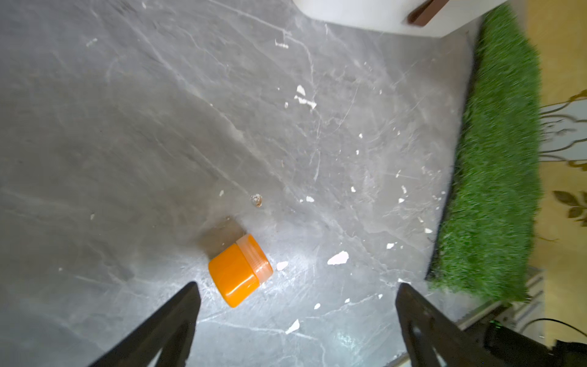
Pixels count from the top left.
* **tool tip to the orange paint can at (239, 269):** 52 millimetres
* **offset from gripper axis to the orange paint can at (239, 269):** 36 millimetres to the left and 21 millimetres down
